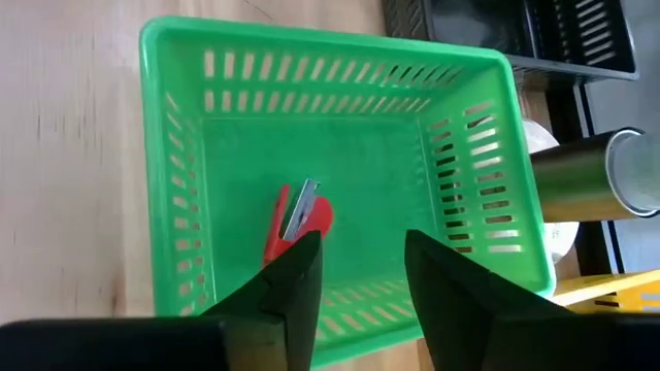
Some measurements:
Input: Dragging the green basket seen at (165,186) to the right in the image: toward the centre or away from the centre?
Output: Toward the centre
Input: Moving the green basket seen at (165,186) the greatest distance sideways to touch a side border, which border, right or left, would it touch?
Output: Right
